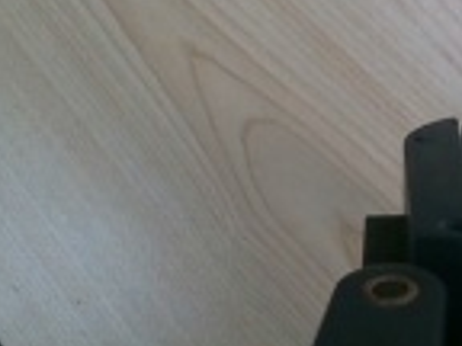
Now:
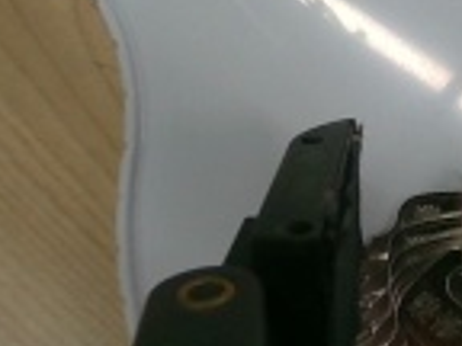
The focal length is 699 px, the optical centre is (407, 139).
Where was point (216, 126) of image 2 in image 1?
out of view
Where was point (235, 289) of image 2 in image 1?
on the gripper
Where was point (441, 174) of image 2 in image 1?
out of view
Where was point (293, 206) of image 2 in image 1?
on the gripper
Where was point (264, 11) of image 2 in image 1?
out of view
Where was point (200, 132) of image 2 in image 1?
out of view
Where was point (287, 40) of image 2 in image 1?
out of view
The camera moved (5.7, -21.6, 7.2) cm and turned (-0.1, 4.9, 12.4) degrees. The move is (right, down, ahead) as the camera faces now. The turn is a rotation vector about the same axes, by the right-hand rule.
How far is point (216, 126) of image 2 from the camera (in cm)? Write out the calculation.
Same point in image 1: out of view, so can't triangulate
Estimated depth ≈ 13.9 cm
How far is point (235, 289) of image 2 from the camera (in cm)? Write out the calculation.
Same point in image 1: it moves with the camera, so can't triangulate
Estimated depth ≈ 7.1 cm
